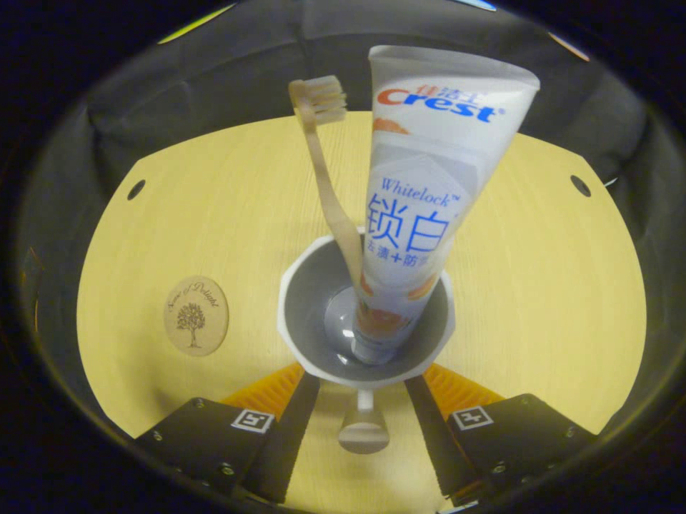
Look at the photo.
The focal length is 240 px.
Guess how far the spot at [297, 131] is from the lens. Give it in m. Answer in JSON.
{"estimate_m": 0.311}
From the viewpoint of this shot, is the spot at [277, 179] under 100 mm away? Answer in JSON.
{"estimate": false}
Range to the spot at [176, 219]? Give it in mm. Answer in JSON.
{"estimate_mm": 237}
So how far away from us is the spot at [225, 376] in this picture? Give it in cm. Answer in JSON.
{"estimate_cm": 15.1}
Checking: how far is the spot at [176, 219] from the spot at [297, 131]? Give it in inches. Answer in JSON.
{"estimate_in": 8.8}
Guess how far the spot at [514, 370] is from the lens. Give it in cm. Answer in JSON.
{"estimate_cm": 13.5}
